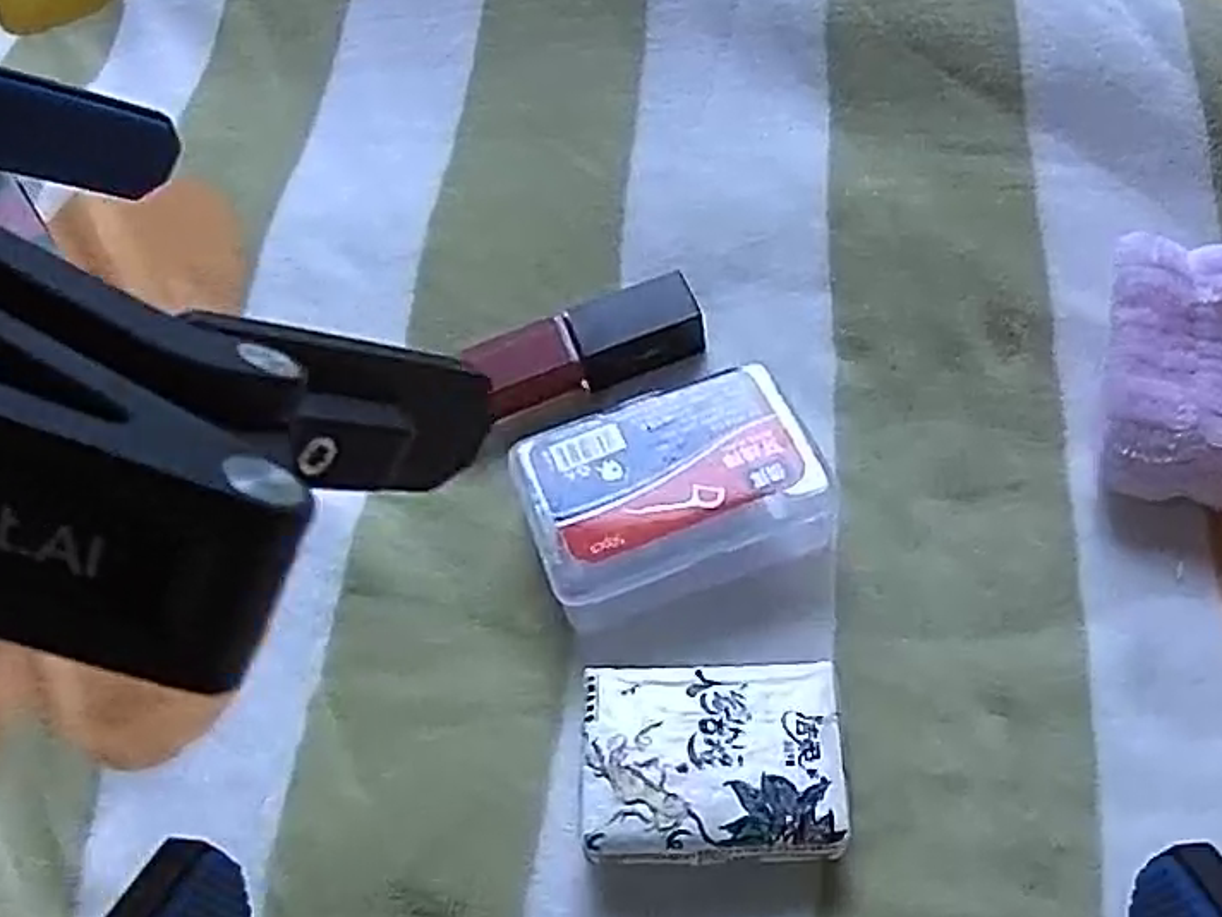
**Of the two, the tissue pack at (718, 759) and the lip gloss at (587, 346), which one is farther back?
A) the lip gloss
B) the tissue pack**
A) the lip gloss

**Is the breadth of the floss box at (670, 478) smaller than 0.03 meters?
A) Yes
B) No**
B) No

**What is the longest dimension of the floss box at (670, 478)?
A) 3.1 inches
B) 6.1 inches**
A) 3.1 inches

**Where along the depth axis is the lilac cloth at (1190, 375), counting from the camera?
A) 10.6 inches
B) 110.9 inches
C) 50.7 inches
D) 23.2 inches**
A) 10.6 inches

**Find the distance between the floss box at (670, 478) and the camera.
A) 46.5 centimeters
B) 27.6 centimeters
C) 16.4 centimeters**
B) 27.6 centimeters

